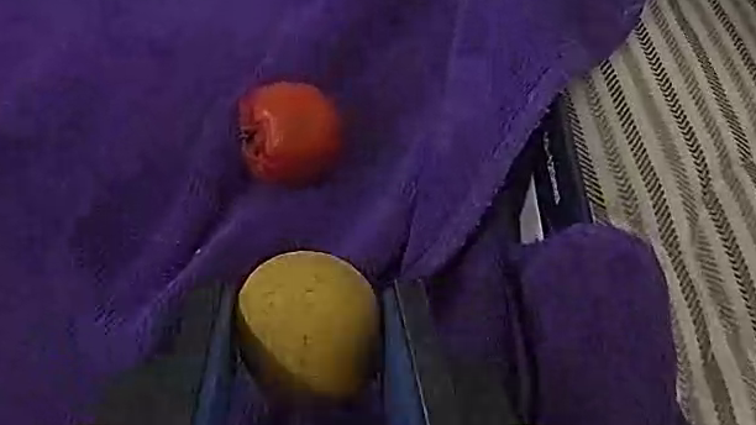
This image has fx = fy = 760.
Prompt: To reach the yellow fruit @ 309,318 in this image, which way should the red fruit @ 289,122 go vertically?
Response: down

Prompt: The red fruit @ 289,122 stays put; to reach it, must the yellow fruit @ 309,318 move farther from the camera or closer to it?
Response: farther

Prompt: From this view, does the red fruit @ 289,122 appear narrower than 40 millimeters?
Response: yes

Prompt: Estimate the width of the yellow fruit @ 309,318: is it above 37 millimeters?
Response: no

